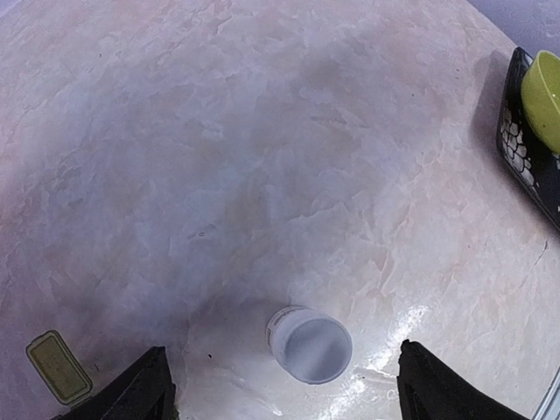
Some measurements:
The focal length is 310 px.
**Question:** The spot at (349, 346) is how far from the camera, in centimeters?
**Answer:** roughly 11.5 centimeters

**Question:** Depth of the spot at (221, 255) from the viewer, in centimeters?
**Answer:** roughly 17.6 centimeters

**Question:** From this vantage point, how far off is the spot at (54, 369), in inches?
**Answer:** roughly 4.9 inches

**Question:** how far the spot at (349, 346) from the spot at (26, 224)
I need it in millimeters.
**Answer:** roughly 215 millimeters

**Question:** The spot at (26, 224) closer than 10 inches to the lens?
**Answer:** yes

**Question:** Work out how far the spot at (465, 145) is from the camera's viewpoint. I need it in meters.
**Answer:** roughly 0.222 meters

